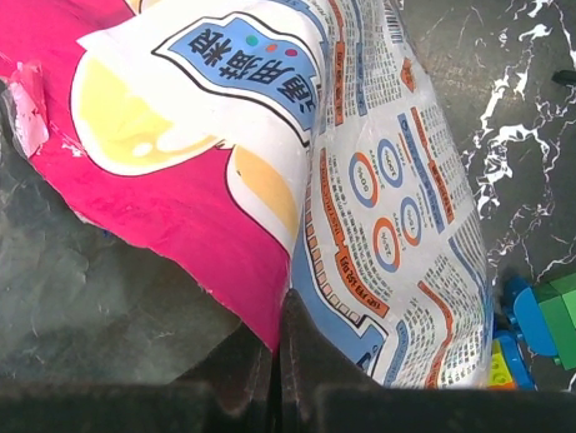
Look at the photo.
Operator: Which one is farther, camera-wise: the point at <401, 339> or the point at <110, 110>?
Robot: point at <401, 339>
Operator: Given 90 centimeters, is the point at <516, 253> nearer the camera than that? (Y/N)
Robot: Y.
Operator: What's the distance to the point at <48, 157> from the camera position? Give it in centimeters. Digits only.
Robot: 12.7
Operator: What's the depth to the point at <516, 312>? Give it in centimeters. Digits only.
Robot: 39.6
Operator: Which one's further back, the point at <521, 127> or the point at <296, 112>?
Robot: point at <521, 127>
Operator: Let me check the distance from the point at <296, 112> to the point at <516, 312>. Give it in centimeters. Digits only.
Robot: 33.2
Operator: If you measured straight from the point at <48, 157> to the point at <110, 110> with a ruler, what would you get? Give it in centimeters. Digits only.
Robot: 2.0
